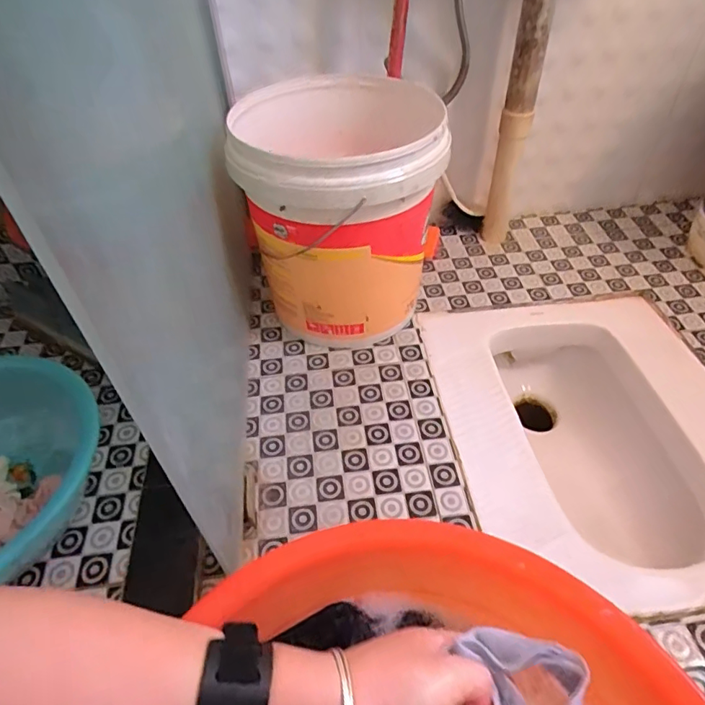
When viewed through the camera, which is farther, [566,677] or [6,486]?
[6,486]

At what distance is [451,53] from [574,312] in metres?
0.451

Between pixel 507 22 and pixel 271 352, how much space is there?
2.039 ft

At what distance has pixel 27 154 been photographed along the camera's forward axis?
593mm

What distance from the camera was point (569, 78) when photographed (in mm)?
780

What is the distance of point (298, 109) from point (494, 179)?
0.378 meters

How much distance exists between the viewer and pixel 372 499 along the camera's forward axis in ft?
2.046

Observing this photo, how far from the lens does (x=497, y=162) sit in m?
0.846

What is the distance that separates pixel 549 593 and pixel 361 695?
22.7 cm

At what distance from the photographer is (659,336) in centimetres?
78.5

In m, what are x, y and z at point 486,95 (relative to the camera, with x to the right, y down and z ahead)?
(0.221, -0.425, 0.813)

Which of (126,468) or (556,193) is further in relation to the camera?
(556,193)

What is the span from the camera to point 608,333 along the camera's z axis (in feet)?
2.645

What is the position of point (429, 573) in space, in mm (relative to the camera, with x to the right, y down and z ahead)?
(71, 203, 452)

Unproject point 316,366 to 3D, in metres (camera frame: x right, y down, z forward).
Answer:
(-0.057, 0.022, 0.774)

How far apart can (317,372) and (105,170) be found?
399 millimetres

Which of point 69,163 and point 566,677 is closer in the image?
point 566,677

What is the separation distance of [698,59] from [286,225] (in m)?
0.743

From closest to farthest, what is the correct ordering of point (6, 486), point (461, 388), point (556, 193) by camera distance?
1. point (6, 486)
2. point (461, 388)
3. point (556, 193)

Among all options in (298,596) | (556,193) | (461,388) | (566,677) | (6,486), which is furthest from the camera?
(556,193)

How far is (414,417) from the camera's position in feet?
2.314

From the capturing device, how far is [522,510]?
23.86 inches

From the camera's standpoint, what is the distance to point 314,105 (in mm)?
692
